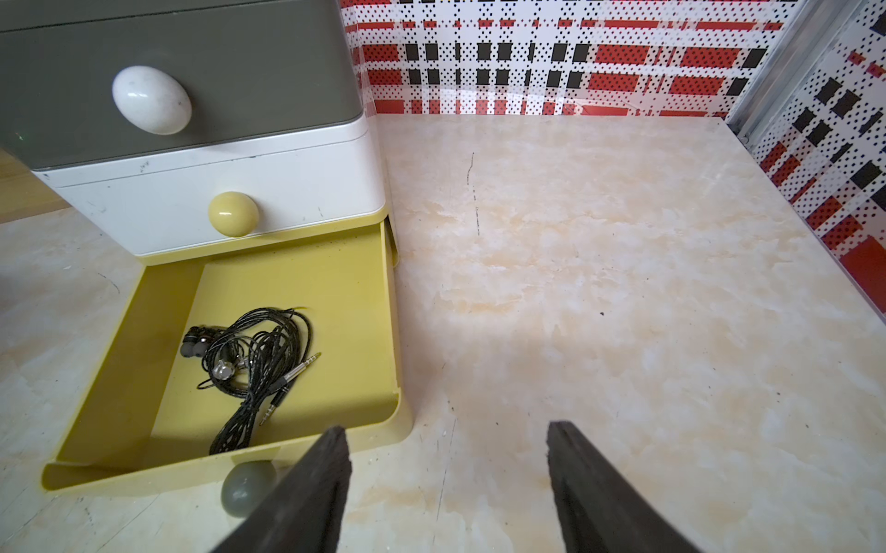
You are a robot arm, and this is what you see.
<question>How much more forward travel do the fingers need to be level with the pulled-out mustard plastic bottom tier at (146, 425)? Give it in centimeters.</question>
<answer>About 9.4 cm.</answer>
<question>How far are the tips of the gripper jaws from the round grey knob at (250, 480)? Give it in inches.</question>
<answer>roughly 6.2 in</answer>
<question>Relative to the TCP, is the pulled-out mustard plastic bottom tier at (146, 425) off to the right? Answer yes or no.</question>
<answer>No.</answer>
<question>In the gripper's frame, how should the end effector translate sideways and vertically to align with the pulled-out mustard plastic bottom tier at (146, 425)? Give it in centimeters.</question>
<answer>Left by 22.5 cm / down by 11.0 cm.</answer>
